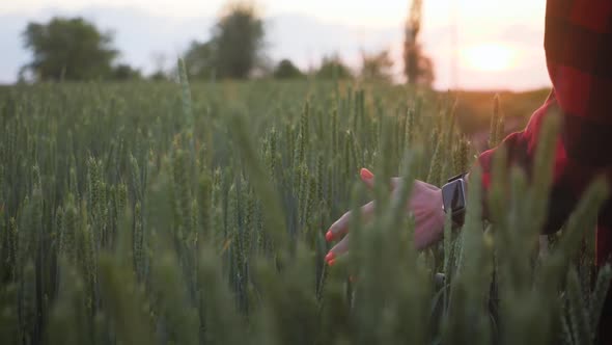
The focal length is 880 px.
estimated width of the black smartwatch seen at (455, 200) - 3 cm
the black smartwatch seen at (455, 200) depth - 120 cm
